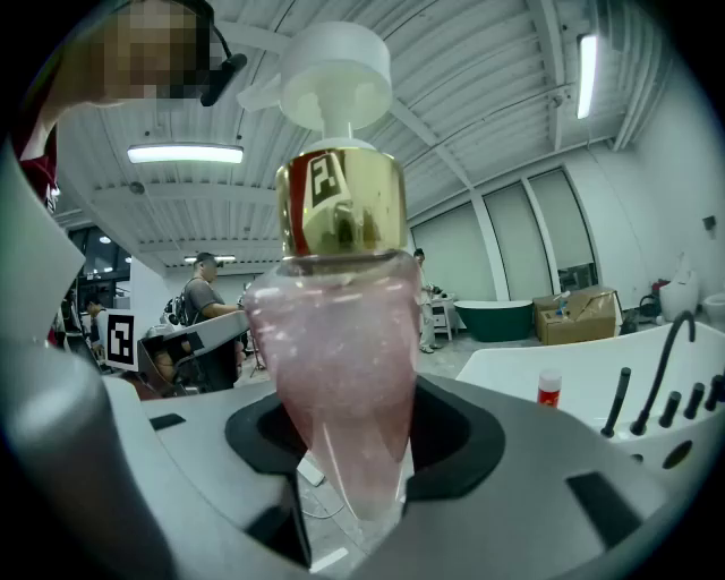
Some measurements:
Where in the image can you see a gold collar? (341, 205)
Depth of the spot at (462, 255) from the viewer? 336 centimetres.
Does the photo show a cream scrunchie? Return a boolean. False
